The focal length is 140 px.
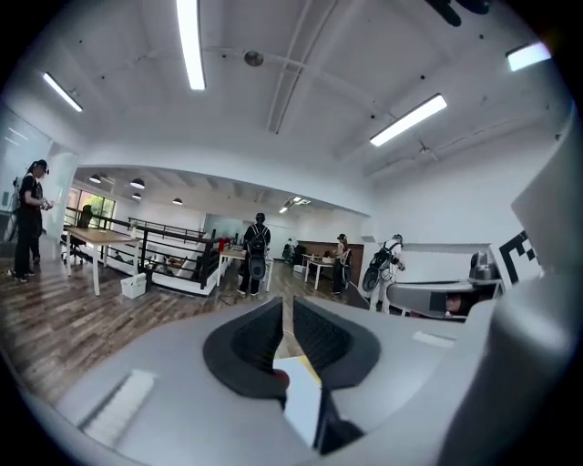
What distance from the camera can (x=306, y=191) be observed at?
276.5 centimetres

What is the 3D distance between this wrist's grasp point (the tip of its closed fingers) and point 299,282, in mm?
4464

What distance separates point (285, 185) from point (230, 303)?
2.412m

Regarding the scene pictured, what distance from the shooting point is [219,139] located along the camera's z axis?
7.564ft

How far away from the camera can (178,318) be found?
130.9 cm

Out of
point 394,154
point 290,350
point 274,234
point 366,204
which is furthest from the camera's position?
point 274,234

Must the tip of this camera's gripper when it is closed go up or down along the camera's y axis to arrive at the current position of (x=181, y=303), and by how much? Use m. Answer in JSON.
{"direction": "down", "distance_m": 1.055}

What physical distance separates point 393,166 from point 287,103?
2657 mm

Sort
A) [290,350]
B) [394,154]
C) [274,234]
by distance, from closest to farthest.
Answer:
[290,350] → [394,154] → [274,234]

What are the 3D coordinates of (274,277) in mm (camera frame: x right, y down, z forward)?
(-470, 1556, 4516)

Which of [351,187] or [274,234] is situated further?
[274,234]

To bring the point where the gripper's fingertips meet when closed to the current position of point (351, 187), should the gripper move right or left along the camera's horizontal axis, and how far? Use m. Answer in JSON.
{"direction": "right", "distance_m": 1.523}

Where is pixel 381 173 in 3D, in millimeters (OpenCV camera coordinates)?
(2388, -1498, 3012)

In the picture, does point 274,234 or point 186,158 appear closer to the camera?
point 186,158

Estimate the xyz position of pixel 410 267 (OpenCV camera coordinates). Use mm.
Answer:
(2708, 800, 2429)

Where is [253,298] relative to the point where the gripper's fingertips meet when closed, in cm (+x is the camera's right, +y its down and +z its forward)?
(-69.6, 127.1, 241.7)

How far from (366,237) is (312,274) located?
9.601ft

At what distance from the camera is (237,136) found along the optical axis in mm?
2399

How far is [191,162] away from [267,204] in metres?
3.768

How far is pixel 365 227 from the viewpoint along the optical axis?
3337 mm

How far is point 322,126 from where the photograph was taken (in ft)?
7.661

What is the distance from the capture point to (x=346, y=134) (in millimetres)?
2386

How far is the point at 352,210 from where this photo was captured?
313.8 centimetres

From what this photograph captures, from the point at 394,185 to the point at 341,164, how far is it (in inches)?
58.04

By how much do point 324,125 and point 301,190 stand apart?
1433mm

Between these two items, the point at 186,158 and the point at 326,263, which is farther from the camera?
the point at 326,263

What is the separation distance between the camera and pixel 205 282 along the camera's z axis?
2.249 meters
